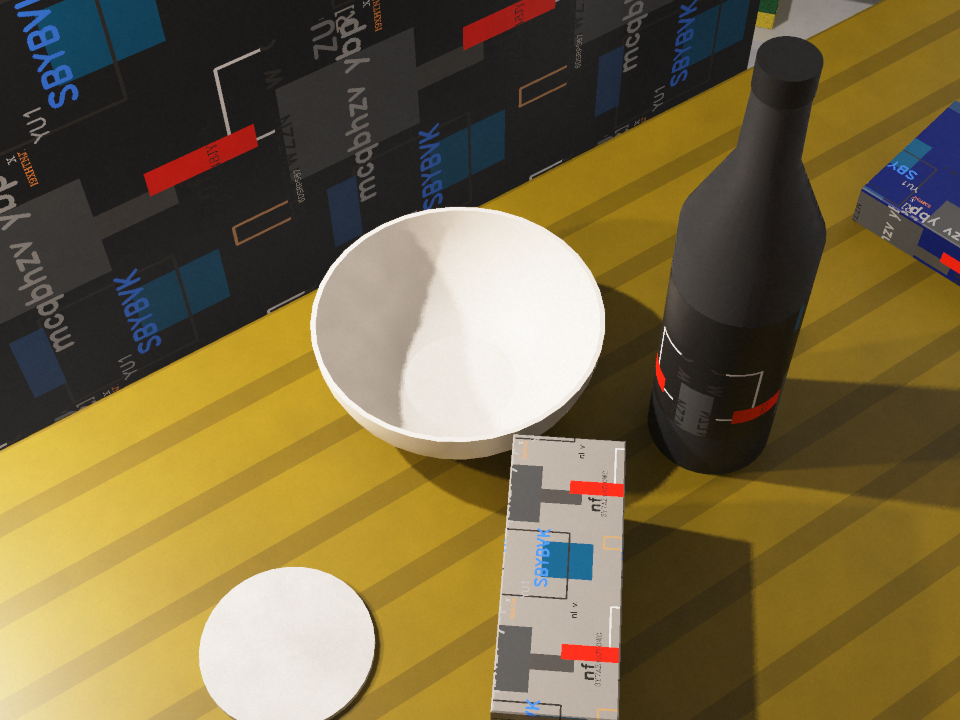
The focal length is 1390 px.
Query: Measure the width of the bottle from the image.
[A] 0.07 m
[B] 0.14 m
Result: [A]
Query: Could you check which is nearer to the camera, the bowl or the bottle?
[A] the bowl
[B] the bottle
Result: [B]
